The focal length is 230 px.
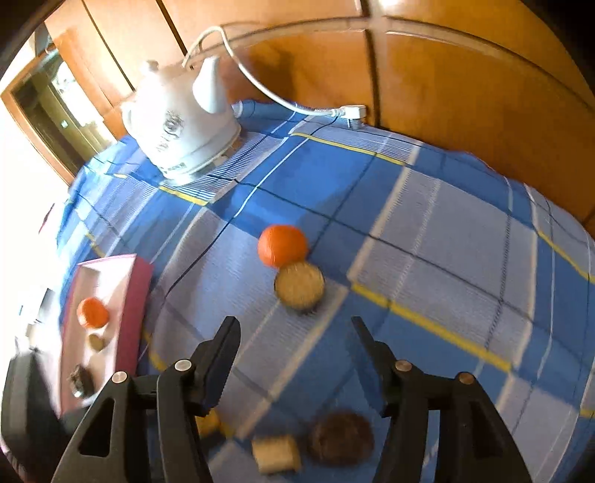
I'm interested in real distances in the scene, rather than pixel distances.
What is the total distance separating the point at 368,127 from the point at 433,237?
0.644 feet

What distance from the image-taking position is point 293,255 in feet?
0.556

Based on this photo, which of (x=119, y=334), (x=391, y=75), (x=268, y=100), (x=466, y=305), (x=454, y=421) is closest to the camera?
(x=454, y=421)

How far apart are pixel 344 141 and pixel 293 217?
0.441 feet

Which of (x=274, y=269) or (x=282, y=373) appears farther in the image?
(x=274, y=269)

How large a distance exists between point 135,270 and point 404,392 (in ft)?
0.783

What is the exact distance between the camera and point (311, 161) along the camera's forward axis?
24.8 cm

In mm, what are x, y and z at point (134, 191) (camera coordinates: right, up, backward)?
(-295, 128, -340)

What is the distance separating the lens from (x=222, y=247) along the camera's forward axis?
0.215 m

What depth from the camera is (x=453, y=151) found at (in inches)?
8.88

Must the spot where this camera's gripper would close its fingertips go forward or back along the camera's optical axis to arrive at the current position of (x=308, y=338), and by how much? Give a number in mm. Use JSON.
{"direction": "forward", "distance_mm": 35}

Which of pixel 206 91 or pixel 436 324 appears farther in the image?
pixel 206 91

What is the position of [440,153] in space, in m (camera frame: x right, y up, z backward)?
(0.181, 0.129, -0.215)

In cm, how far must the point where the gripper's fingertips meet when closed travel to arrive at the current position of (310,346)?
4.4

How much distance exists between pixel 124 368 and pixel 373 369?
21.6cm

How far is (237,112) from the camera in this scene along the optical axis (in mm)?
377

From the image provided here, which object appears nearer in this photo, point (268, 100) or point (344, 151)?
point (344, 151)

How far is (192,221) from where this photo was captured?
232 millimetres

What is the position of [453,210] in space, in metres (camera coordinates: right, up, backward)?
(0.156, 0.047, -0.180)

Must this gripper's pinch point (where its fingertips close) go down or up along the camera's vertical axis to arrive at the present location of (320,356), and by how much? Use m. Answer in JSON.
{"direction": "down", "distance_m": 0.034}

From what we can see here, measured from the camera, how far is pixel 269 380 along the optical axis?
15.4 centimetres

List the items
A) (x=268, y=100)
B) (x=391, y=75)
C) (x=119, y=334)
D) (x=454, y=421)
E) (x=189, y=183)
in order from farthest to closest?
1. (x=268, y=100)
2. (x=189, y=183)
3. (x=391, y=75)
4. (x=119, y=334)
5. (x=454, y=421)

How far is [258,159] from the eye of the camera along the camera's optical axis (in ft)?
0.914

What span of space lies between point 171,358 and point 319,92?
0.387 m

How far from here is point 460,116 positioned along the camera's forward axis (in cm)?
18.3

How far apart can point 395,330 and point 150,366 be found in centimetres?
21.0

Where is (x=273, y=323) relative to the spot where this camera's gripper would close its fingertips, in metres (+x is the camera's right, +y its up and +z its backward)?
(-0.016, -0.014, -0.045)
